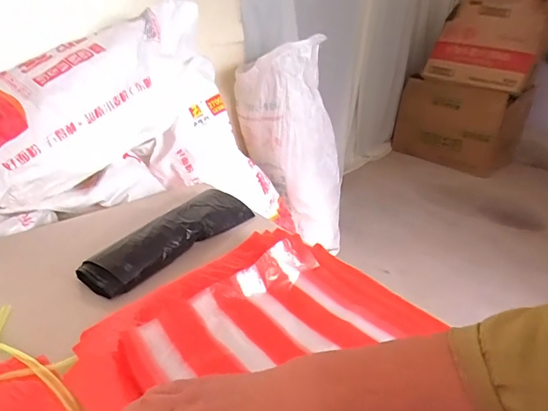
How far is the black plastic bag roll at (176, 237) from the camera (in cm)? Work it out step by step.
Opposite edges: (87, 287), (237, 198)
Real size ≈ 30.9 cm
Apparent size = √((237 − 87)² + (287 − 198)²) = 174 px
Focal length ≈ 410 px
Depth = focal length × real size ÷ apparent size = 410 × 30.9 ÷ 174 = 72.8 cm
